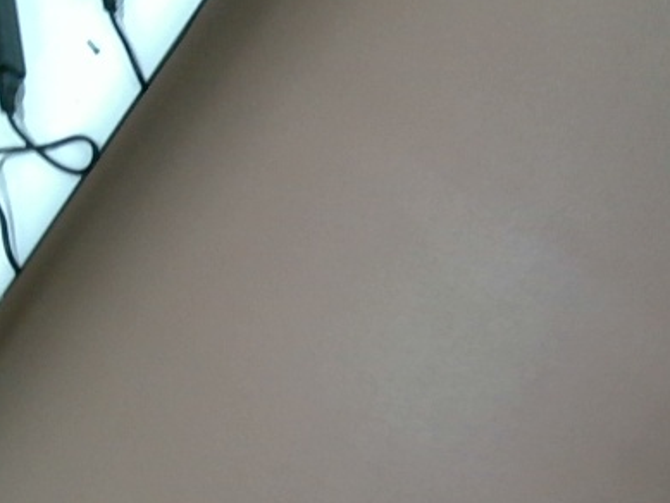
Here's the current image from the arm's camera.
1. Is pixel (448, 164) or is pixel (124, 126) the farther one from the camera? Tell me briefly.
My answer is pixel (124, 126).
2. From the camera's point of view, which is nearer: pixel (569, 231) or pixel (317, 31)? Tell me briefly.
Pixel (569, 231), by the look of it.
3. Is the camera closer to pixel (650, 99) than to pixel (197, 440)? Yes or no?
yes
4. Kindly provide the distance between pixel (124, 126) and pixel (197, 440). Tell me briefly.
roughly 12.0 in
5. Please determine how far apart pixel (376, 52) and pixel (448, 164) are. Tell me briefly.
Around 4.9 in, point to point.
